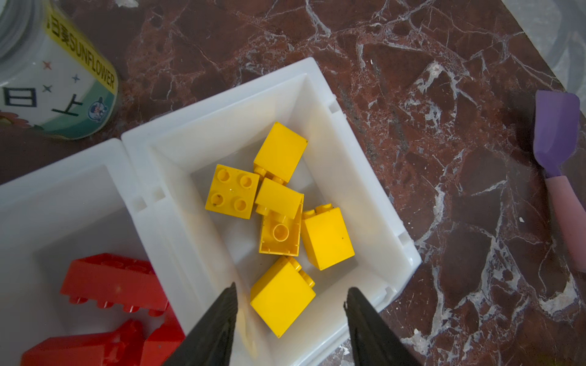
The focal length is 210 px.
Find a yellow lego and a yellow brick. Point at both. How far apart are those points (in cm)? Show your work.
Yellow lego: pixel (235, 183), depth ~ 14.9 cm
Yellow brick: pixel (281, 150), depth ~ 16.7 cm
Gap in the image plane ~ 4.1 cm
Depth gap = 16.7 - 14.9 = 1.8 cm
Straight-line distance = sqrt(gap in the image plane**2 + depth gap**2) = sqrt(4.1**2 + 1.8**2) = 4.5 cm
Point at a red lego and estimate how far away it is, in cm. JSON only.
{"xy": [108, 278], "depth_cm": 13.4}
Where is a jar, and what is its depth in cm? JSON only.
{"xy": [58, 78], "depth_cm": 12.9}
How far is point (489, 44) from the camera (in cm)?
28.0
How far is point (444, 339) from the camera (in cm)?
20.7
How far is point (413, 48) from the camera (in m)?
0.26
